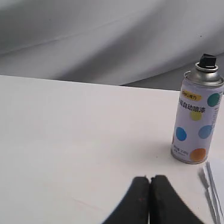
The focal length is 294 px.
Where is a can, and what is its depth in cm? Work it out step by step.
Location: (197, 114)
Edges: (184, 162), (211, 55)
Span in the image = sqrt((211 - 184)**2 + (162 - 55)**2) = 110 px
Physical span ~ 16.3 cm
Depth = focal length * physical span / span in the image = 294 * 16.3 / 110 = 43.6 cm
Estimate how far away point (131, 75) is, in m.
0.95
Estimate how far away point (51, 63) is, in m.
0.91
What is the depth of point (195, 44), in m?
0.90
